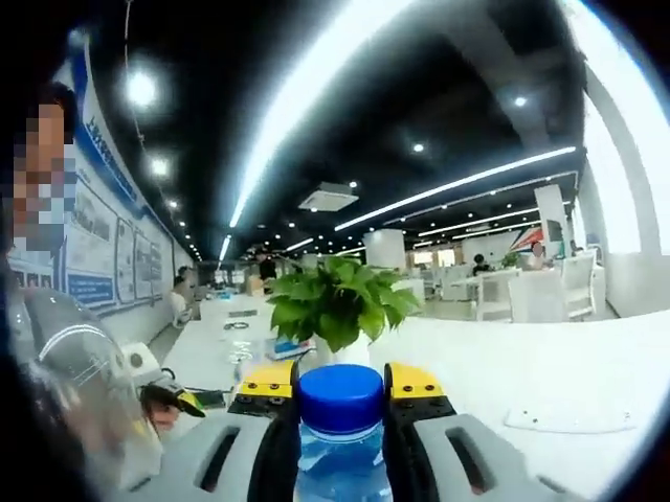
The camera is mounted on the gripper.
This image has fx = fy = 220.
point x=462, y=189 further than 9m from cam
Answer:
No.
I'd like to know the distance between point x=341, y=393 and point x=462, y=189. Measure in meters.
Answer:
My estimate is 4.73m.
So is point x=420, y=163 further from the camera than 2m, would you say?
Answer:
Yes.
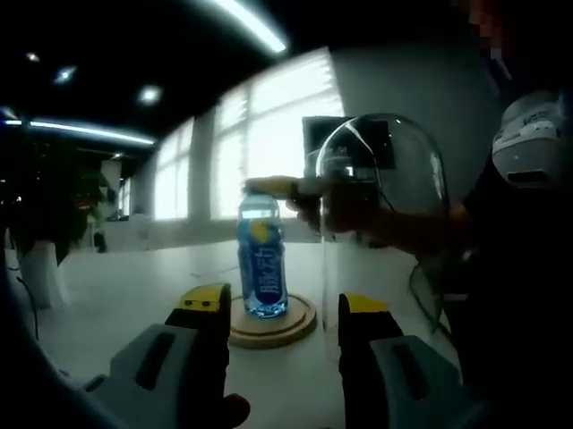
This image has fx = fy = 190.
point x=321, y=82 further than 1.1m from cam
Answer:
Yes.
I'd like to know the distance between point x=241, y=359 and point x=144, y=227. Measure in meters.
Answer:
My estimate is 2.19m.
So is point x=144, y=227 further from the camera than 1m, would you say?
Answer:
Yes.
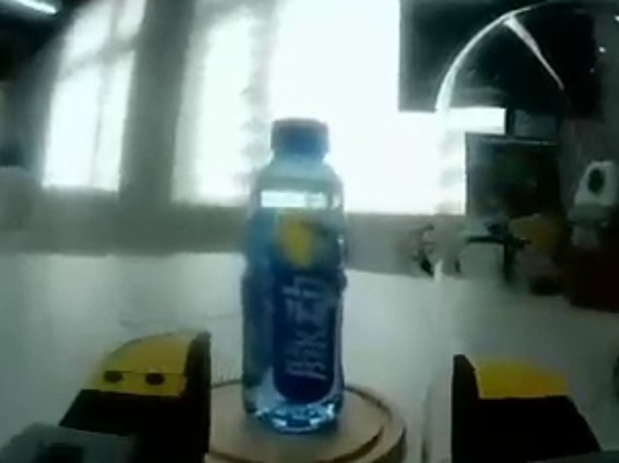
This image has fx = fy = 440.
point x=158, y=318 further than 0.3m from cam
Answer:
Yes.
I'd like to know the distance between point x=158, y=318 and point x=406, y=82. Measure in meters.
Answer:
My estimate is 0.92m.
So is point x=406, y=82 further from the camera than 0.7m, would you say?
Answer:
Yes.
